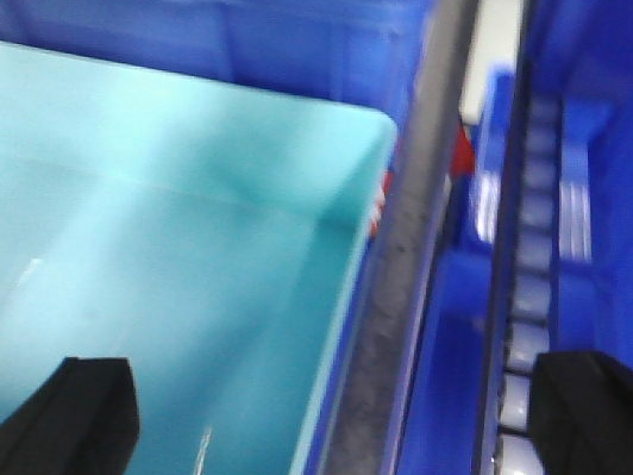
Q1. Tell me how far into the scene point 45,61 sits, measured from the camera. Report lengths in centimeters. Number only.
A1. 35.5

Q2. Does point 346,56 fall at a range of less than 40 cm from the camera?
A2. yes

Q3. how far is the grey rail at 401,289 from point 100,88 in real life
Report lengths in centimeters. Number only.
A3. 22.0

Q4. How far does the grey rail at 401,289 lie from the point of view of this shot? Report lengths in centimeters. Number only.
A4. 36.0

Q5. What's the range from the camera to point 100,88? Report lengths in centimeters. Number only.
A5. 35.9

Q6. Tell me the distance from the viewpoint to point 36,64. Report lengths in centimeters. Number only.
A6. 35.9

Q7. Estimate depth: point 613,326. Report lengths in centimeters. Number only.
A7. 36.4

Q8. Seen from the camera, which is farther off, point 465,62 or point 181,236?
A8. point 465,62

